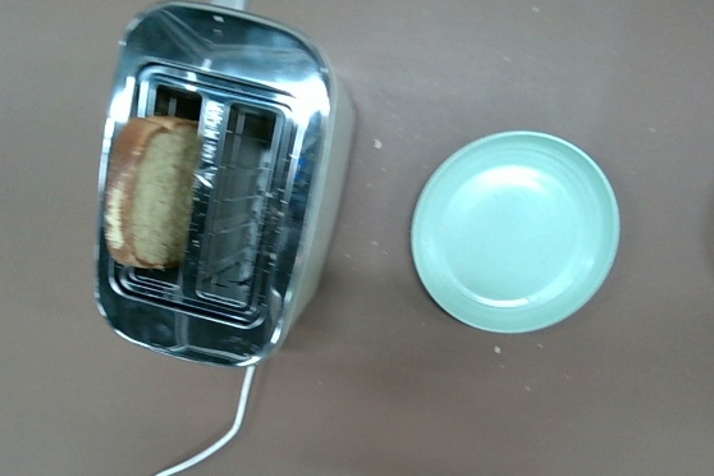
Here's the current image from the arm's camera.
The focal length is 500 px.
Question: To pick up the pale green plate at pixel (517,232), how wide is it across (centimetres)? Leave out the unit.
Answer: 20.2

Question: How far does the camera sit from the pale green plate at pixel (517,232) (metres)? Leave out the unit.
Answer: 0.507

